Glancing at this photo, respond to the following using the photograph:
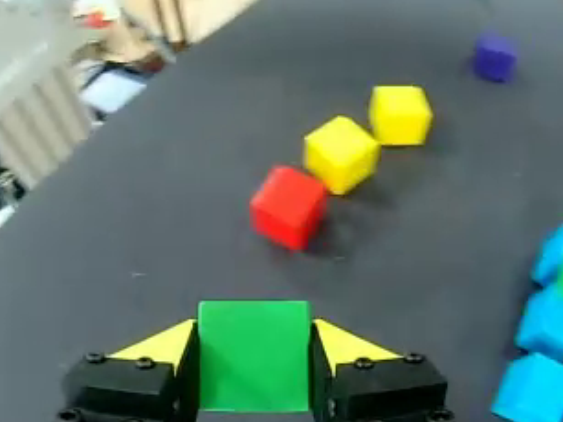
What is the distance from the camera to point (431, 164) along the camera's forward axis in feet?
0.825

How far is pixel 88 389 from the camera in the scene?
63 mm

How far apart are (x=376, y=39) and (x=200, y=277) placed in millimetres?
268

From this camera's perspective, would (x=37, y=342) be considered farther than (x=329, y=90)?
No

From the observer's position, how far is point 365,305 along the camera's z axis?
203mm

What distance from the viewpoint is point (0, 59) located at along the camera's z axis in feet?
1.228

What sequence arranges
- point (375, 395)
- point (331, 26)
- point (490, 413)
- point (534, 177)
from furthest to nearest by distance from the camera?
point (331, 26), point (534, 177), point (490, 413), point (375, 395)

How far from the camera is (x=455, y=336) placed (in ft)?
0.621

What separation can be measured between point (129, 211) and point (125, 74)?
886mm

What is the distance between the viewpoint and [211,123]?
0.280 meters

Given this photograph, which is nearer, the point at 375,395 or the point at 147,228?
the point at 375,395

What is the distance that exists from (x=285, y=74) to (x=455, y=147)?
0.149m

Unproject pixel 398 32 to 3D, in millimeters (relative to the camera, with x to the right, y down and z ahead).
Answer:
(117, -174, 339)

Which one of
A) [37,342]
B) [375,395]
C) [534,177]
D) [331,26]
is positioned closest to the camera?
[375,395]

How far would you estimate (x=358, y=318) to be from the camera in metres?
0.200

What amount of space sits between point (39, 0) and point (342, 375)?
555 millimetres

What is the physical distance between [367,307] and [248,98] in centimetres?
18.2

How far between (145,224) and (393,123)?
0.570 feet

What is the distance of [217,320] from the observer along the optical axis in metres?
0.103

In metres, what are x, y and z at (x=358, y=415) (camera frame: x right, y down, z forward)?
(0.015, 0.040, 0.066)

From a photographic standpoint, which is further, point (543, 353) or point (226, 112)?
point (226, 112)

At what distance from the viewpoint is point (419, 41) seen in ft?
1.082

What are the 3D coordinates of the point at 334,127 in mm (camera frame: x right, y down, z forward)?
(32, -50, 231)
